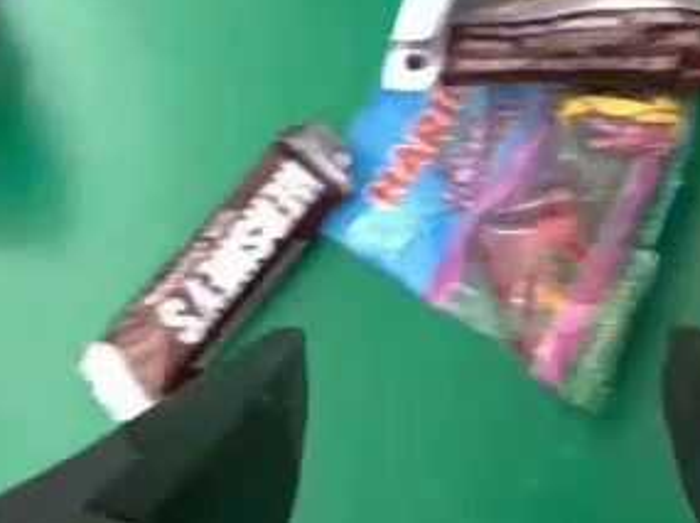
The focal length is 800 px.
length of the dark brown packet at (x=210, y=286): 0.089 m
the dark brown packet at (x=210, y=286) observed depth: 0.198 m
